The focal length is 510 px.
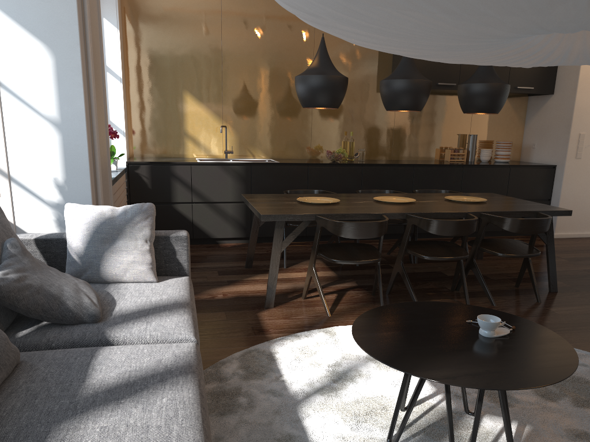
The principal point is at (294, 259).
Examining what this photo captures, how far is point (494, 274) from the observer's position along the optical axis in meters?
4.68

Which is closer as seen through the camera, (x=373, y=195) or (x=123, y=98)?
(x=373, y=195)

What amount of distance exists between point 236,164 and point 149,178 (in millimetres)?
909

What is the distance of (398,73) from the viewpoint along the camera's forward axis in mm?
3955

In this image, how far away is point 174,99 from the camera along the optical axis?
576cm

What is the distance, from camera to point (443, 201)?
14.4ft

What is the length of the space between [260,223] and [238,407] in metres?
2.42

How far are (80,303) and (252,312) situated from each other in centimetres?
154

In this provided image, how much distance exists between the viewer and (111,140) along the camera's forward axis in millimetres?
5277

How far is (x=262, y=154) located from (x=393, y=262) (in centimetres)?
218

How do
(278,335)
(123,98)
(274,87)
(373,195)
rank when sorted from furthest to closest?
(274,87) > (123,98) > (373,195) > (278,335)

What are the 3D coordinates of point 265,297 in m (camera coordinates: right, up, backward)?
(-0.21, -0.27, -3.66)

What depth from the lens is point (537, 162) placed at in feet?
21.7

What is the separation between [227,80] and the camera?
583cm

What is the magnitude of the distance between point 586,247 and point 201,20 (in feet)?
16.6

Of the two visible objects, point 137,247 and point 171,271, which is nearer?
point 137,247

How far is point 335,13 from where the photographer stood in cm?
103

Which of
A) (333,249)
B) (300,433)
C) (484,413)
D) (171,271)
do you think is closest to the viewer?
(300,433)

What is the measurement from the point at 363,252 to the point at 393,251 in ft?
6.07

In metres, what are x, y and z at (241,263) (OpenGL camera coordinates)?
(-0.51, -0.04, -4.84)

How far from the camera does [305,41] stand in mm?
5913

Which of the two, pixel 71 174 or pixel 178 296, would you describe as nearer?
pixel 178 296

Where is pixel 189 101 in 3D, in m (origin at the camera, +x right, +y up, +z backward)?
(-1.20, 1.80, -5.80)
